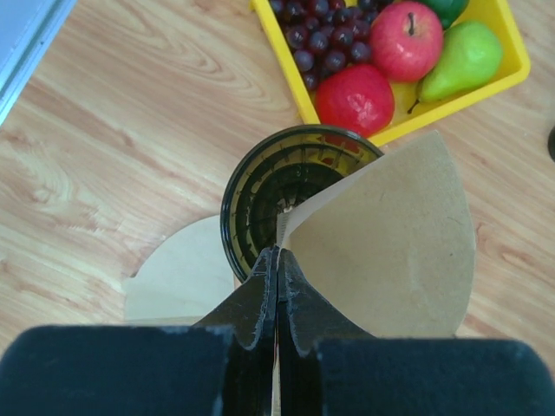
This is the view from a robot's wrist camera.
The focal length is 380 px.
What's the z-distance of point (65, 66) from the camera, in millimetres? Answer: 383
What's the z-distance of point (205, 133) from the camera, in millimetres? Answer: 402
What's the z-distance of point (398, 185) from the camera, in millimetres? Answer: 146
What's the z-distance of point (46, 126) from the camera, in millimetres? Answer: 380
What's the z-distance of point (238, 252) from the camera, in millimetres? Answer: 199
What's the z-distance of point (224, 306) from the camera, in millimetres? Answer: 88
